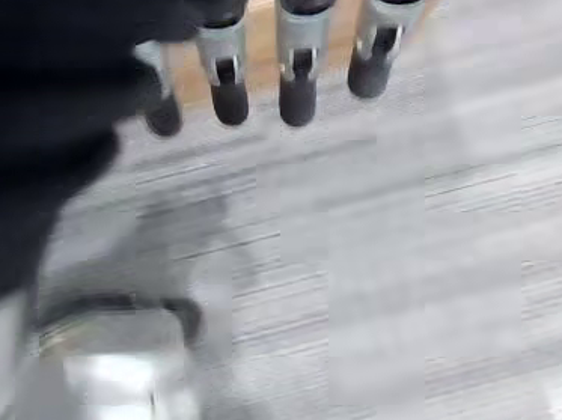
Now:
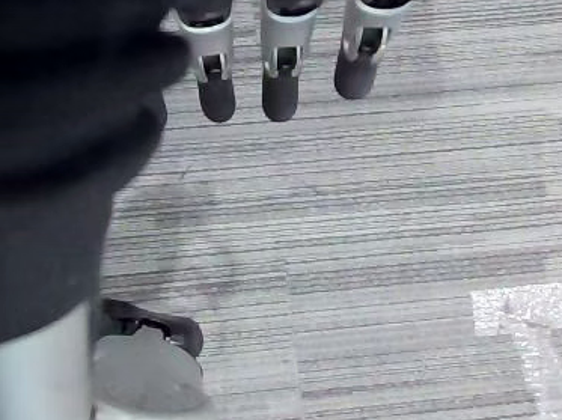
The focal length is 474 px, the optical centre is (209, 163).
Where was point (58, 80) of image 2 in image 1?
moved
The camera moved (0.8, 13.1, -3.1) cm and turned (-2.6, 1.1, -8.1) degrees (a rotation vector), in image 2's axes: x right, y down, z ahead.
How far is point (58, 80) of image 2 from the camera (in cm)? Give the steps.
Same point in image 1: it moved, so can't triangulate
Depth ≈ 7.0 cm
